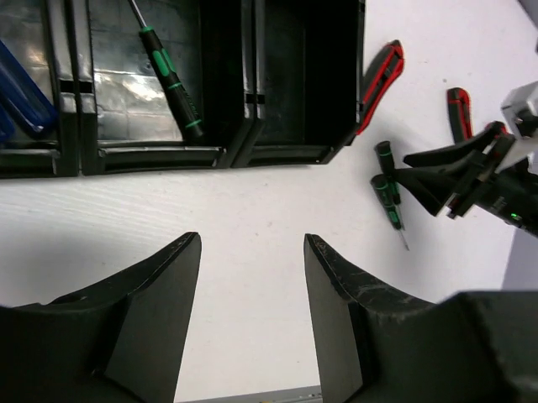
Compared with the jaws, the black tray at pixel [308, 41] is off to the right.
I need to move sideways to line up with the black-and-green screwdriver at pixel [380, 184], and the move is 16.2 centimetres to the right.
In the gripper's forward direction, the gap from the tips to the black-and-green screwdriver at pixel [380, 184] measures 22.2 centimetres.
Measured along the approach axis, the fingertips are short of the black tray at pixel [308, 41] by 28.1 centimetres.
